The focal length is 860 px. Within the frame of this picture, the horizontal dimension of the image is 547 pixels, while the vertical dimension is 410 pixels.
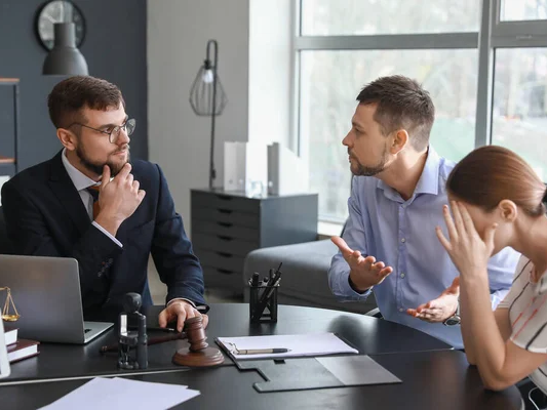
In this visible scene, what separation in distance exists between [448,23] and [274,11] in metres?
1.27

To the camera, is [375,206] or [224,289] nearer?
[375,206]

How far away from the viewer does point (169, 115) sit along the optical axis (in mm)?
6208

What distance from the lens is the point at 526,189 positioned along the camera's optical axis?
70.3 inches

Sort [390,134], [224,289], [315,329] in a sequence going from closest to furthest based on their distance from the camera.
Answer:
1. [315,329]
2. [390,134]
3. [224,289]

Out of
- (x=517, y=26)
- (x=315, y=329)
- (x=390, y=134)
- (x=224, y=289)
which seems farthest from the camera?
(x=224, y=289)

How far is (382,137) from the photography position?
8.42 ft

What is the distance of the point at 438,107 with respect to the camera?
5.04 metres

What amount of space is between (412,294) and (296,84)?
3416 mm

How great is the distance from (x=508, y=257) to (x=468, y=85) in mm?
2539

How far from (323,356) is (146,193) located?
0.91 m

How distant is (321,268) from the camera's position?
13.7 ft

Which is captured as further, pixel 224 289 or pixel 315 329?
pixel 224 289

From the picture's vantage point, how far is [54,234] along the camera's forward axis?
2.43 metres

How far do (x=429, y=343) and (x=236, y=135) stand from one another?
381 centimetres

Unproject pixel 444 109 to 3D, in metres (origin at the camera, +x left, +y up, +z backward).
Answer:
(-1.00, 0.56, -5.00)

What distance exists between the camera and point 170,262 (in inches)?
102

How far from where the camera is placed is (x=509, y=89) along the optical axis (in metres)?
4.66

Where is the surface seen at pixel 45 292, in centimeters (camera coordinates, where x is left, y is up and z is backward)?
(52, -20, -195)

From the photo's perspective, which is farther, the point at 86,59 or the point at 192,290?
the point at 86,59

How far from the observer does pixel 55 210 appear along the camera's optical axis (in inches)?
96.0

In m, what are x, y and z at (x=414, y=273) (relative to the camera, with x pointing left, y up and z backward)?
(-0.43, -0.21, -2.60)

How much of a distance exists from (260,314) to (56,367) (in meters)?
0.59
